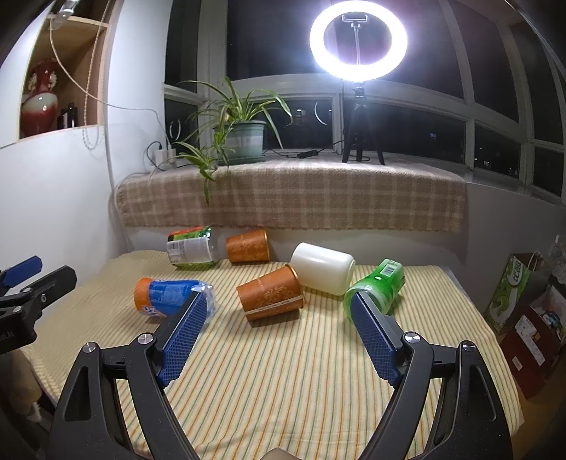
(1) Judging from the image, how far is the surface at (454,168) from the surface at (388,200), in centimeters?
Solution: 103.5 cm.
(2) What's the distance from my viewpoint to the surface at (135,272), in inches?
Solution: 16.5 in.
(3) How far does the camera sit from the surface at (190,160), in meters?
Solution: 0.391 m.
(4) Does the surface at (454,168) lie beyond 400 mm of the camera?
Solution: Yes.
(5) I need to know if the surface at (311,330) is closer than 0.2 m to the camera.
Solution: No.
